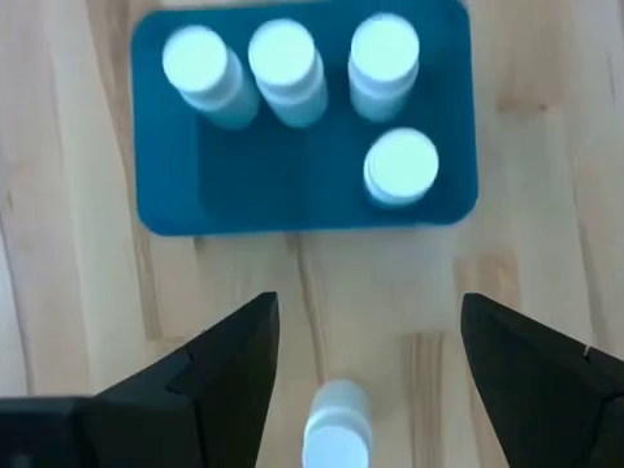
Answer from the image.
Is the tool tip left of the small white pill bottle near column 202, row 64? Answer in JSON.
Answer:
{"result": false}
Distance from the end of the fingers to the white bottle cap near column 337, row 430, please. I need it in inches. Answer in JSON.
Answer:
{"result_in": 5.4}
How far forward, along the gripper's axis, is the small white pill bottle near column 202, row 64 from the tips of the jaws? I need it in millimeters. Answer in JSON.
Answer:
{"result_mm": 144}
